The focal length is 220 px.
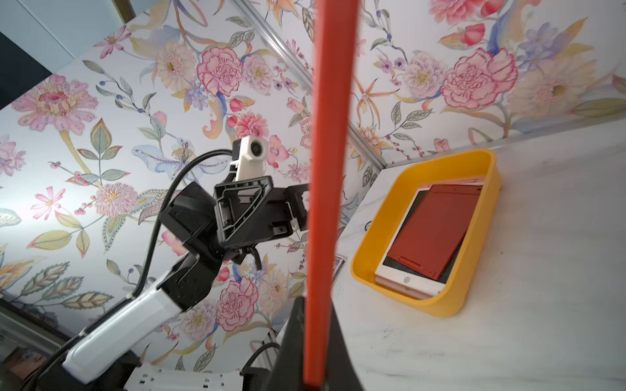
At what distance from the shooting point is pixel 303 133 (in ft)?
2.783

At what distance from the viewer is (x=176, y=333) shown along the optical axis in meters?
0.663

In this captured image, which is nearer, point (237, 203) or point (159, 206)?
point (237, 203)

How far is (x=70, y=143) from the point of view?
0.588 metres

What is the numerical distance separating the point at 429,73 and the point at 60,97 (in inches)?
38.74

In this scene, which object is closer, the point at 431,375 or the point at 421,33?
the point at 431,375

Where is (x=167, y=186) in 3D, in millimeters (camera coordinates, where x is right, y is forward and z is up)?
(-425, 670, 4)

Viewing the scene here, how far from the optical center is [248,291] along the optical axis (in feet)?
2.455

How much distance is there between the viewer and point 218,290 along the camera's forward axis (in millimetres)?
712

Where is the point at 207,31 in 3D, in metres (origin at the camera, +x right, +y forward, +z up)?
(-0.331, 0.732, 0.490)

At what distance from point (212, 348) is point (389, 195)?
71.2 centimetres

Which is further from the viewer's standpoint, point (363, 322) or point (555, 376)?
point (363, 322)

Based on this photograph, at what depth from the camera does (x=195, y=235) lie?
0.289 metres

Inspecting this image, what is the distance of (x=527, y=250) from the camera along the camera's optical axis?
342 millimetres

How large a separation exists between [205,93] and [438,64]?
68.5cm

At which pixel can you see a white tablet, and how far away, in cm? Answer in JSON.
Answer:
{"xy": [410, 281], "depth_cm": 46.1}

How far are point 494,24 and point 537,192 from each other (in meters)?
0.312

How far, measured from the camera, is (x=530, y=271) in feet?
1.054

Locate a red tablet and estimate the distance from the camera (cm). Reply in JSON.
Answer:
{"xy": [437, 230], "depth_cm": 49.4}
